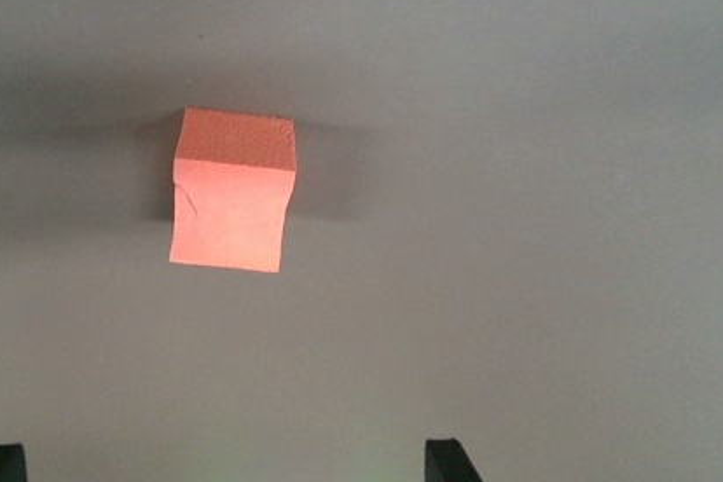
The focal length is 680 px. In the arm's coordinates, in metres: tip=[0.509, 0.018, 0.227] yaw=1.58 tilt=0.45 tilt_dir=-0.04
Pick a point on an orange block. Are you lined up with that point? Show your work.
Orange block: pixel (234, 159)
Where the gripper would land: (257, 81)
Error right in the image ≈ -0.009 m
Error up in the image ≈ -0.019 m
Image right, in the arm's axes = (cos(yaw), sin(yaw)) = (cos(1.58), sin(1.58)) = (-0.009, 1.000)
Image up, in the arm's axes = (-sin(yaw), cos(yaw)) = (-1.000, -0.009)
Move = error right × image right + error up × image up = -0.009 × (-0.009, 1.000) + (-0.019) × (-1.000, -0.009) = (0.019, -0.009) m
Goal = tip + move = (0.509, 0.018) + (0.019, -0.009) = (0.528, 0.009) m
Distance to move = √(0.019² + (-0.009)²) = 0.021 m
Lined up (within 0.02 m)? 0.021 ≥ 0.02, so no
